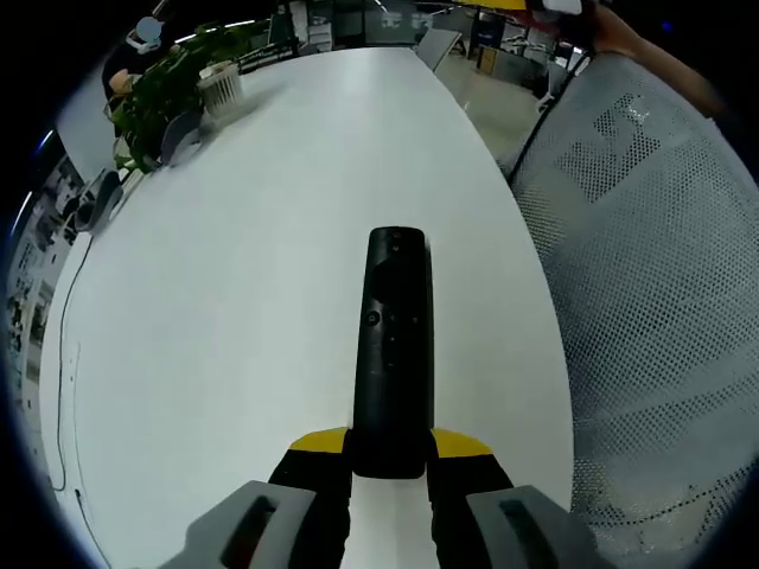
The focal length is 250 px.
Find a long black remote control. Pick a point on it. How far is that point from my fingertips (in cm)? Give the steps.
Where the fingertips would meet: pixel (388, 404), depth: about 12.4 cm
Long black remote control: pixel (388, 441), depth: about 10.4 cm
Ahead = object depth - fingertip depth = 10.4 - 12.4 = -2.0 cm
Right of the fingertips: about 0.0 cm
Down from the fingertips: about 1.1 cm
Straight-line distance = sqrt(ahead^2 + right^2 + down^2) = sqrt((-2.0)^2 + 0.0^2 + 1.1^2) = 2.3 cm
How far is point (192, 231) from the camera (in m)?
0.183
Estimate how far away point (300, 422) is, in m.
0.123
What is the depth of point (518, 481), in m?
0.108
